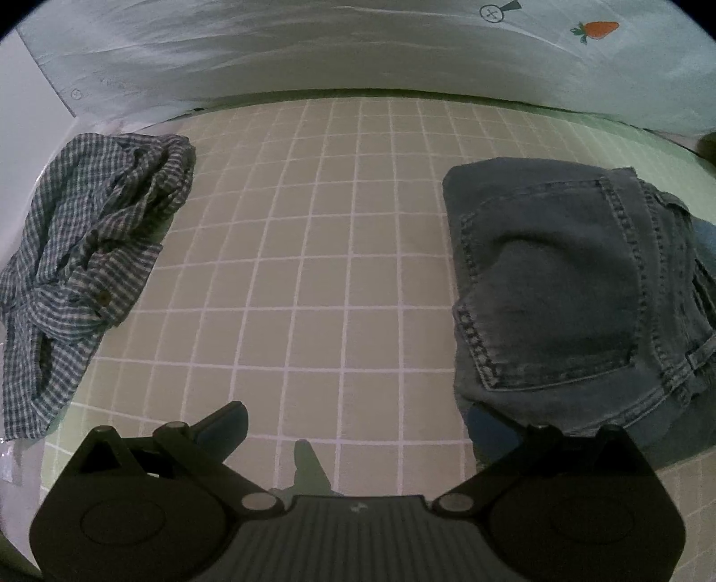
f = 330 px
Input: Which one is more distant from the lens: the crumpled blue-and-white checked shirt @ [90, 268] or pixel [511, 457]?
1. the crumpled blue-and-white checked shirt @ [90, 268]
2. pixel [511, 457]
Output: 1. the crumpled blue-and-white checked shirt @ [90, 268]
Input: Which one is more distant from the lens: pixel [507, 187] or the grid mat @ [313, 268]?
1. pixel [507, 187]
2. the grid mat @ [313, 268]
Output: 2. the grid mat @ [313, 268]
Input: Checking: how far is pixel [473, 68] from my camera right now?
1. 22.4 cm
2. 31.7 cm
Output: 2. 31.7 cm
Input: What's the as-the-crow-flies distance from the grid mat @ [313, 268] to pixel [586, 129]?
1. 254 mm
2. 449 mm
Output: 2. 449 mm
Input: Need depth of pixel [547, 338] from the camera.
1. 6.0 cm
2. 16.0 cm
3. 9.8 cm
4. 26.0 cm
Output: 2. 16.0 cm
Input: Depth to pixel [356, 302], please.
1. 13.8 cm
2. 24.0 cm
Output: 2. 24.0 cm
